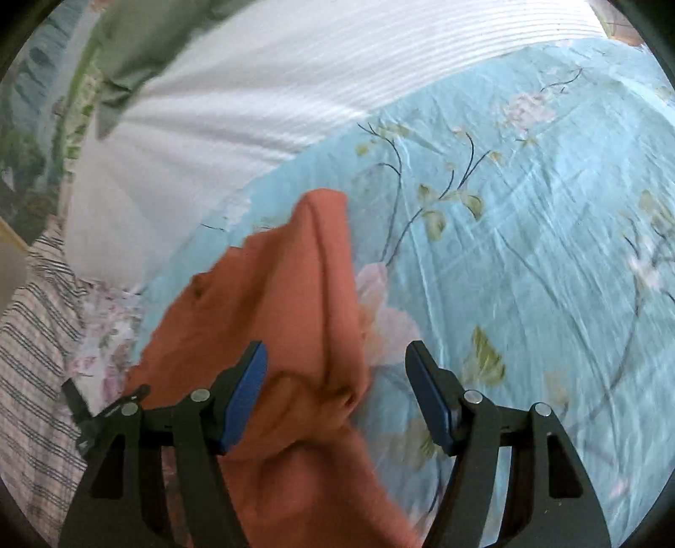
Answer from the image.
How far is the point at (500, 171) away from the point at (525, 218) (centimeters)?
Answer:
about 4.4 cm
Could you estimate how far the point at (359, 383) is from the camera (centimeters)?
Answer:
about 15.1 cm
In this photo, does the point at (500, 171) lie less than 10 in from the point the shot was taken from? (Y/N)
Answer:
Y
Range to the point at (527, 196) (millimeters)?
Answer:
about 130 mm
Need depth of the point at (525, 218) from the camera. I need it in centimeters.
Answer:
about 12.8 cm
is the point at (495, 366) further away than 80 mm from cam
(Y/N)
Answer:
Y
